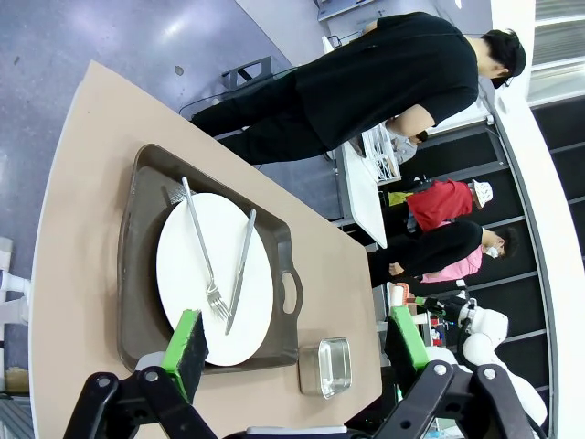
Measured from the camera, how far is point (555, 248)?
272.9cm

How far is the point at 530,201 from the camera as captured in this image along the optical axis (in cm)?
298.6

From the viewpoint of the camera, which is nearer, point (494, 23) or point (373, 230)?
point (373, 230)

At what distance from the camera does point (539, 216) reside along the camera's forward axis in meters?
2.90

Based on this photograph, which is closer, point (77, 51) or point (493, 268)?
point (77, 51)

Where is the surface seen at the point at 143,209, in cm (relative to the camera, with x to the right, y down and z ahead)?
(-19.2, -1.9, 39.8)

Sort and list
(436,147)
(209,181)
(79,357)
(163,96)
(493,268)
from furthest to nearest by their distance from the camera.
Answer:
(436,147), (493,268), (163,96), (209,181), (79,357)

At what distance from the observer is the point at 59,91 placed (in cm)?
106.2

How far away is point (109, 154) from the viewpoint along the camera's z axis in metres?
0.36

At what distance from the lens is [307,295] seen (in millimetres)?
754

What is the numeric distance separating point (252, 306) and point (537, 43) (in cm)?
406.9

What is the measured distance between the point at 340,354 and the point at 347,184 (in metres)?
0.84

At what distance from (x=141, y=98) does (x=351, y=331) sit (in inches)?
32.71

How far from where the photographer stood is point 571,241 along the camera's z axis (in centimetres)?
263.5

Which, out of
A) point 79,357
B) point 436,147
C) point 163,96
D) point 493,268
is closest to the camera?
point 79,357

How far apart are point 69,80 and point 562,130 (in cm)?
457.7

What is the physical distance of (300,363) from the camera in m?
0.64

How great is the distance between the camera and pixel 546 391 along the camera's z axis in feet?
8.20

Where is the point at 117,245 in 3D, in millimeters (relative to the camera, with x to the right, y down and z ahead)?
(-207, 25, 354)

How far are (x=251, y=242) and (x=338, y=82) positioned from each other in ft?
2.29

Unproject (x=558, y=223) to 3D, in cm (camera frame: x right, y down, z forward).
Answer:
(287.4, -1.1, 275.5)

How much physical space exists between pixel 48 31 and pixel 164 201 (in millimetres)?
1344

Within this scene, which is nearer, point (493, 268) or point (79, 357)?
point (79, 357)
